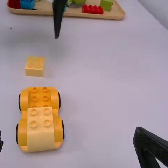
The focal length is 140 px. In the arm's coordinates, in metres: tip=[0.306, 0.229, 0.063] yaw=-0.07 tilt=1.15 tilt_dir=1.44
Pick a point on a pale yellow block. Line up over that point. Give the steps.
Pale yellow block: pixel (40, 130)
Going straight down, the gripper lands at: (57, 164)
Offset right in the image ~ -0.024 m
Offset up in the image ~ 0.029 m
Image right, in the arm's axes = (cos(yaw), sin(yaw)) = (cos(-0.07), sin(-0.07)) = (0.998, -0.070)
Image up, in the arm's axes = (-sin(yaw), cos(yaw)) = (0.070, 0.998)
Move = offset right * image right + offset up * image up = -0.024 * (0.998, -0.070) + 0.029 * (0.070, 0.998) = (-0.022, 0.031) m
Target = tip + move = (0.306, 0.229) + (-0.022, 0.031) = (0.284, 0.260) m
Length of the move = sqrt((-0.022)**2 + 0.031**2) = 0.038 m
Already lined up (within 0.02 m)? 0.038 >= 0.02, so no
